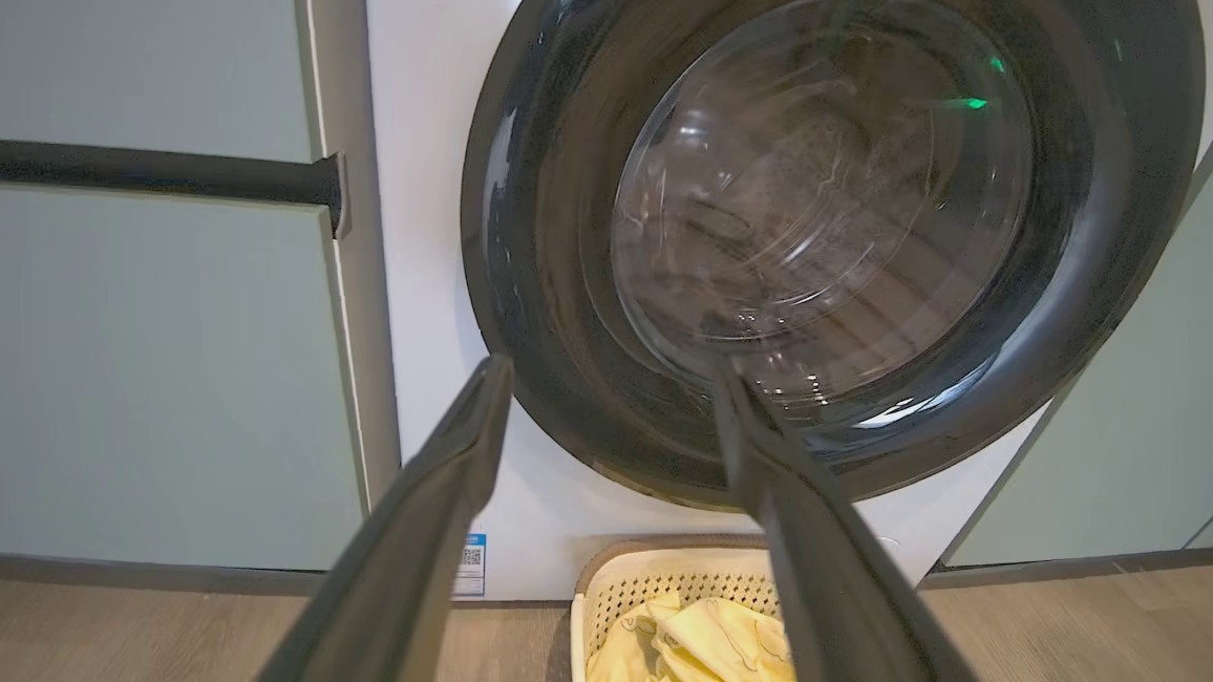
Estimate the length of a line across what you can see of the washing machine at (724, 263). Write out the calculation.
Real size ≈ 52.4 cm
Opposite edges: (387, 263), (1154, 263)
Apparent size = 1154 - 387 = 767 px
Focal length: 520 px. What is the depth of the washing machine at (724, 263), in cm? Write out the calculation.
Distance from the camera = focal length * real size / apparent size = 520 * 52.4 / 767 = 35.5 cm
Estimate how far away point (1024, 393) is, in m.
0.384
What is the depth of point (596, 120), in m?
0.306
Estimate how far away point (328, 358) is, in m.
0.383
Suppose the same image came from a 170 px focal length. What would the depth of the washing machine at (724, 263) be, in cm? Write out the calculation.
Distance from the camera = focal length * real size / apparent size = 170 * 52.4 / 767 = 11.6 cm
